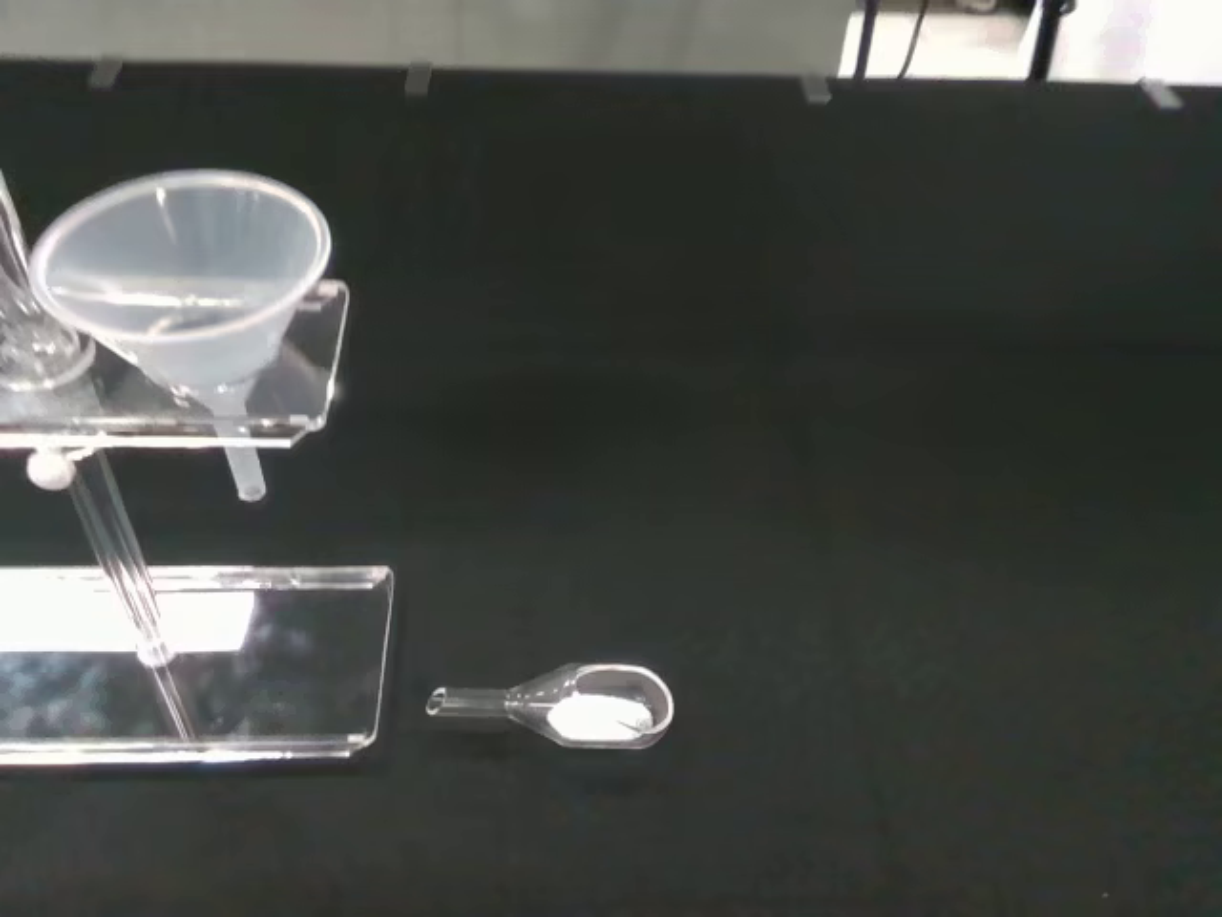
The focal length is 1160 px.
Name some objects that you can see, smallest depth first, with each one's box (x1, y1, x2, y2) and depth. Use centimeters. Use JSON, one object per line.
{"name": "clear plastic funnel", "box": [31, 170, 330, 390], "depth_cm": 40.6}
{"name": "clear glass scoop", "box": [426, 663, 674, 749], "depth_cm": 51.1}
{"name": "clear acrylic stand", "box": [0, 176, 393, 766], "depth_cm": 52.3}

